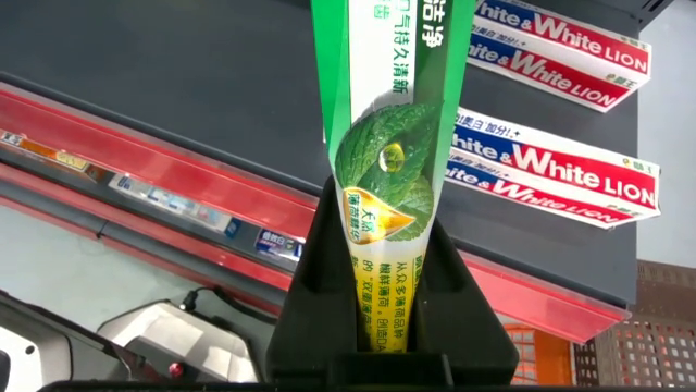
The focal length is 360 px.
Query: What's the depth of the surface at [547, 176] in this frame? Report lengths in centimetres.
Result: 21 cm
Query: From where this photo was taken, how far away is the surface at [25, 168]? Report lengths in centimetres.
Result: 65 cm
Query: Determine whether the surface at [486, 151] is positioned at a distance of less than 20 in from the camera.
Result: yep
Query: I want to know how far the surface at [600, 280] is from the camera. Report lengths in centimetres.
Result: 24 cm
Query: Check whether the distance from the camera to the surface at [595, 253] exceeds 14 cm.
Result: yep
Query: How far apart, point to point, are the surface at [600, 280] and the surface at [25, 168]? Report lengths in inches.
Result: 34 in
